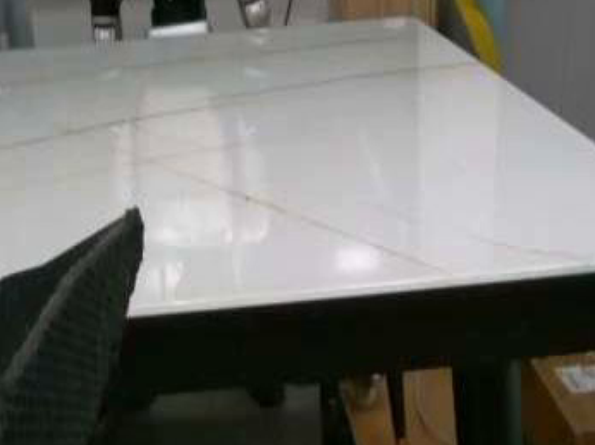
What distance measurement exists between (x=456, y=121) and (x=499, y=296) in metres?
0.214

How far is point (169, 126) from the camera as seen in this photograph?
51.5 cm

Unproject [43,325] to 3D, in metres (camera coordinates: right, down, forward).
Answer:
(-0.037, 0.011, 0.083)

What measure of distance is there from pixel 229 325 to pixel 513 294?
141mm

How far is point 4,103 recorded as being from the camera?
64.8 cm

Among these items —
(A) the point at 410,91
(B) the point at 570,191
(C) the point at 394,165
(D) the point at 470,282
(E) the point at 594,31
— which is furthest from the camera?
(E) the point at 594,31

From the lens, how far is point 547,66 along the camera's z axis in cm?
148.3

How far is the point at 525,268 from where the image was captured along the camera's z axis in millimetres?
266

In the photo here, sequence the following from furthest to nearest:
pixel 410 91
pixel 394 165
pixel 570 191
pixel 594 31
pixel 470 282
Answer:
pixel 594 31, pixel 410 91, pixel 394 165, pixel 570 191, pixel 470 282

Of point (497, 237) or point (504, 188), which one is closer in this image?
point (497, 237)

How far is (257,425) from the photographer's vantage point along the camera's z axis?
1.272 m

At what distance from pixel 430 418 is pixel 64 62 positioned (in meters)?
1.059

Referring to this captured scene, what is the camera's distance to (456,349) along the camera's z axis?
0.937ft

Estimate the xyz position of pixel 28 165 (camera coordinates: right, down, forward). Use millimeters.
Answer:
(-214, -34, 452)

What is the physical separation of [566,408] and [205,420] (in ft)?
2.591

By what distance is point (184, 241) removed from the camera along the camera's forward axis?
31.8 cm

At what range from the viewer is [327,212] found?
33.5 cm

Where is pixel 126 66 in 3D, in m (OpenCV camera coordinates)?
(-0.237, -0.164, 0.784)

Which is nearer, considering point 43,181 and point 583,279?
point 583,279

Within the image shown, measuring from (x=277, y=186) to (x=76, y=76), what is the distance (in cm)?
48.4

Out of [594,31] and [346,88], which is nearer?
[346,88]

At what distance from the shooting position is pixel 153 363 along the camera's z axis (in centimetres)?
28.1

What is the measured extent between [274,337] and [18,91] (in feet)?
1.815
